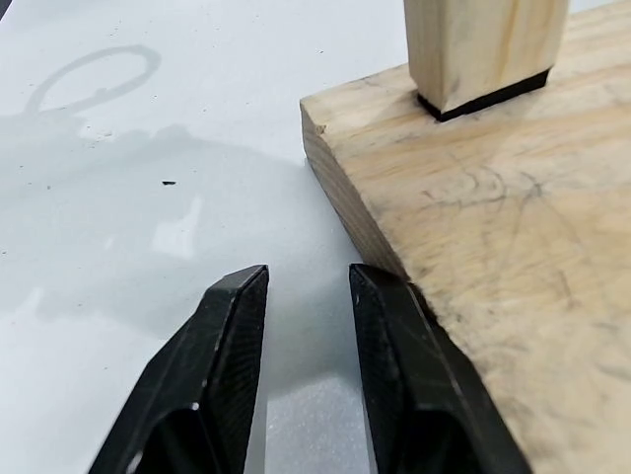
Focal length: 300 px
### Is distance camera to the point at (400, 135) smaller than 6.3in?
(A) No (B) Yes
(B) Yes

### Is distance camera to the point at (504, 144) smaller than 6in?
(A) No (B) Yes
(B) Yes

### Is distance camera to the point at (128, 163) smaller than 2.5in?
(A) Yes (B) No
(B) No

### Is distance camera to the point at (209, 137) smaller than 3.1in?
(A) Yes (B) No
(B) No

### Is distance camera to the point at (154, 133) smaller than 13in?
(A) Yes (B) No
(A) Yes

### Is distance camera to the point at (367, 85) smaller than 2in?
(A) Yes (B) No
(B) No

